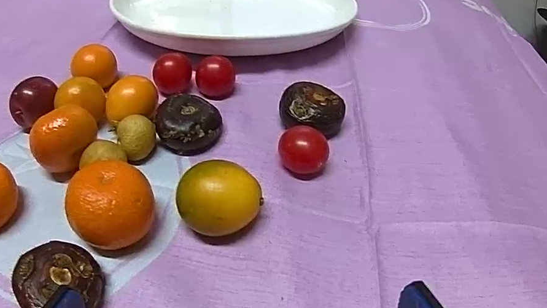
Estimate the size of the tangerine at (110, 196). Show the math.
True span ≈ 4.3 cm
Edge pixels: (110, 160), (110, 250)
Apparent span = 250 - 160 = 90 px
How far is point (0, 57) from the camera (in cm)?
32.3
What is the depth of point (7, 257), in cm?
17.3
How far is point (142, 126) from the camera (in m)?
0.22
